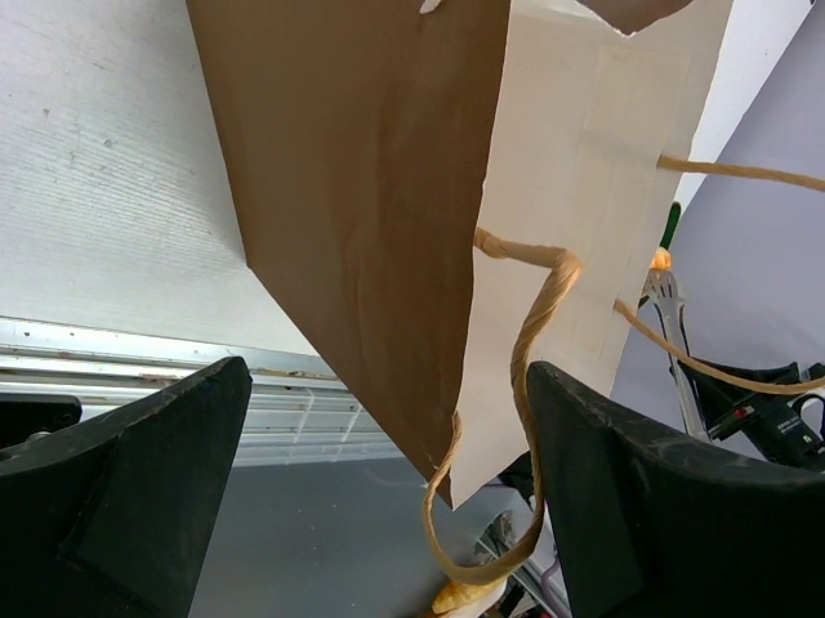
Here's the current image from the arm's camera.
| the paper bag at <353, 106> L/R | left |
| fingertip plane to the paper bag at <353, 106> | 0.10m |
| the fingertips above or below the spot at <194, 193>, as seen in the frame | below |
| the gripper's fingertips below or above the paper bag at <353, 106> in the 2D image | below |
